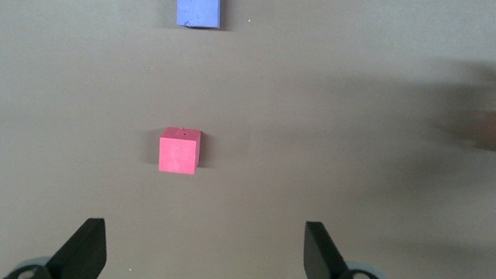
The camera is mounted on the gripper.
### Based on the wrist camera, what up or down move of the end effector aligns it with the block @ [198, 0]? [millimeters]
up by 198

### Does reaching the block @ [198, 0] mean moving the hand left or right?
left

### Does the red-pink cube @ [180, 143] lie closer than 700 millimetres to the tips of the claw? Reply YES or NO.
YES

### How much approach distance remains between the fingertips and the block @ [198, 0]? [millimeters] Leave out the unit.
354

